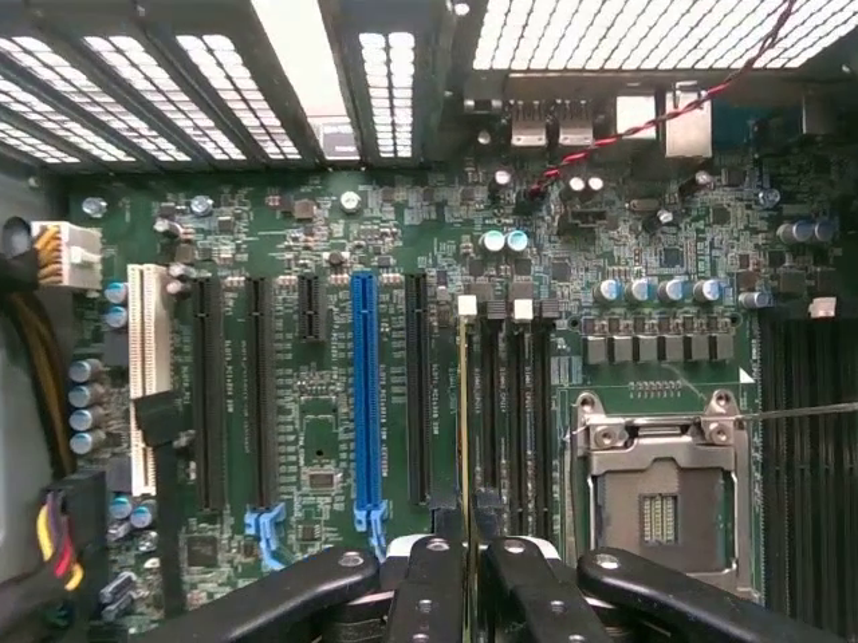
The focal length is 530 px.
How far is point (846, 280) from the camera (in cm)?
21.5
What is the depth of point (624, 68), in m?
0.176
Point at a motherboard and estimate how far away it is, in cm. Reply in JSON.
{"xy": [304, 307], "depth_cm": 19.9}
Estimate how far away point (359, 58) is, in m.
0.125
